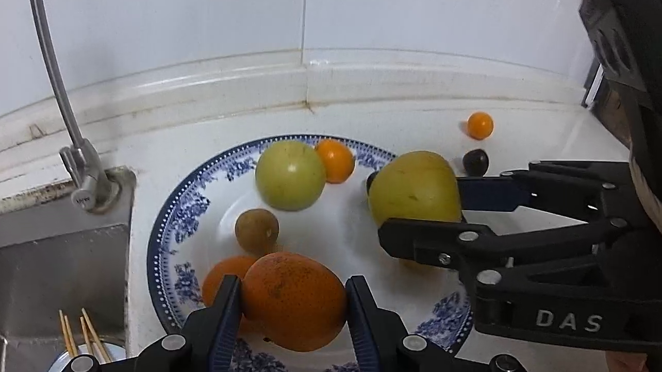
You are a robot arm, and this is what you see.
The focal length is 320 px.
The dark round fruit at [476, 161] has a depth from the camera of 255 millimetres.
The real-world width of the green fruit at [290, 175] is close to 48 millimetres.
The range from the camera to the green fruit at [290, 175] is 205 millimetres.
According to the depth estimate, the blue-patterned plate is 200 millimetres from the camera.
